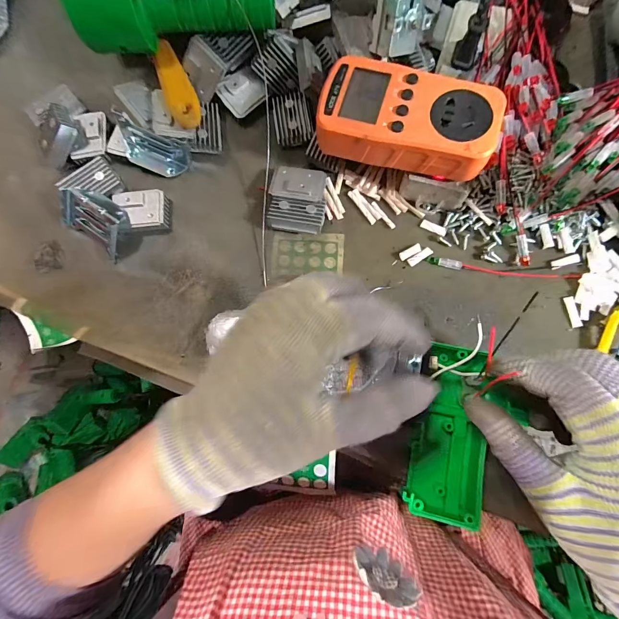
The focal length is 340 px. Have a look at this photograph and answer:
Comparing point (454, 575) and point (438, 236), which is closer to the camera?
point (454, 575)

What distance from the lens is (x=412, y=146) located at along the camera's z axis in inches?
9.35

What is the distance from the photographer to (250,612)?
0.544ft

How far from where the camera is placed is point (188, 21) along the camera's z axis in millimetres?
263

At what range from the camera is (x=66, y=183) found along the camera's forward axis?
0.947ft

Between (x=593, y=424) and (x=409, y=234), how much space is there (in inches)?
7.21

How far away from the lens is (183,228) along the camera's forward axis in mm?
297

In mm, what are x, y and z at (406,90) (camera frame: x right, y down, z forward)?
(70, -157, 241)

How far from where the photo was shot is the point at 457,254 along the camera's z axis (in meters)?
0.283

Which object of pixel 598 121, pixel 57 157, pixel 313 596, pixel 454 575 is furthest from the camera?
pixel 57 157

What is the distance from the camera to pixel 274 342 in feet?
0.476

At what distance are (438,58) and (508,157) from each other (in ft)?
0.343

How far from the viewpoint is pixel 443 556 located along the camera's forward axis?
0.224 metres

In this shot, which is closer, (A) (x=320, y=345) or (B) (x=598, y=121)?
(A) (x=320, y=345)

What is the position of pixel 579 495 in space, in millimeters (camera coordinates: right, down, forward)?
(137, 94, 170)

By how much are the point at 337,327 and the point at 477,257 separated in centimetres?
19.6

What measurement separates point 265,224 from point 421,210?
13.5 centimetres

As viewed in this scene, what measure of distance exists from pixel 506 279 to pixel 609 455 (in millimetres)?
159

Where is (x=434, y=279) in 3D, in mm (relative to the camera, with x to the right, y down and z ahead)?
(105, -26, 282)

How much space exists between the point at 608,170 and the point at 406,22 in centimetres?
19.5

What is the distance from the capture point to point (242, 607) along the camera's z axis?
0.168 metres

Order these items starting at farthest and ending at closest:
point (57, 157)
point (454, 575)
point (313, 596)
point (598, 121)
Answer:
point (57, 157)
point (598, 121)
point (454, 575)
point (313, 596)
